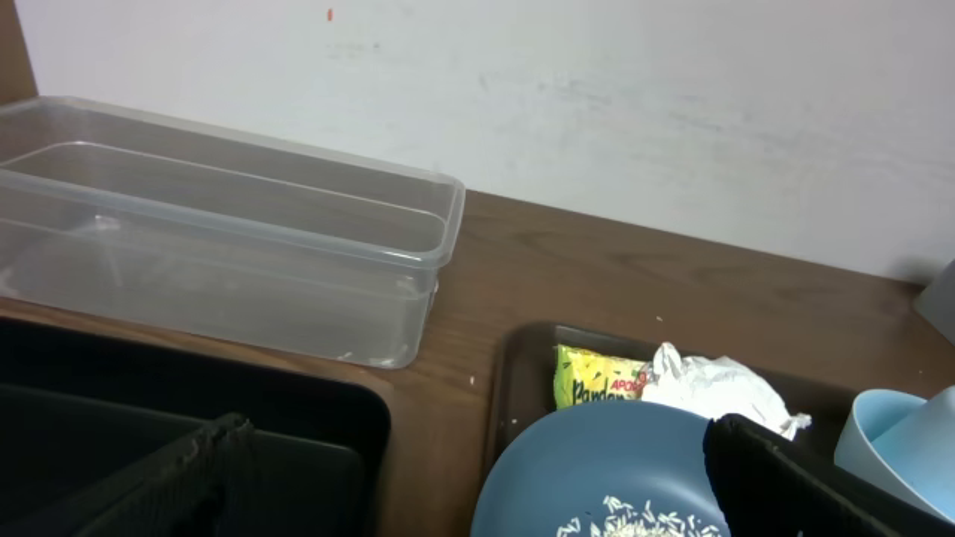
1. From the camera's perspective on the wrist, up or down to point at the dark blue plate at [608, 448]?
down
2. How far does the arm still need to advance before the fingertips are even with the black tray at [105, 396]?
about 14 cm
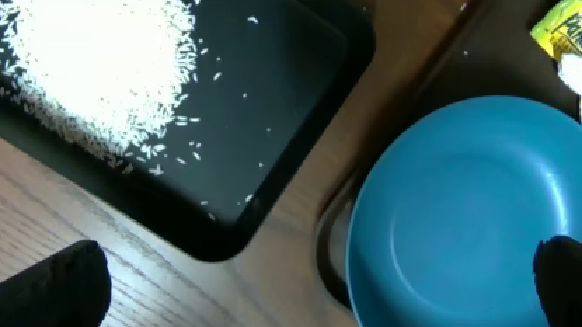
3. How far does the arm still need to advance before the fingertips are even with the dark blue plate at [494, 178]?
about 21 cm
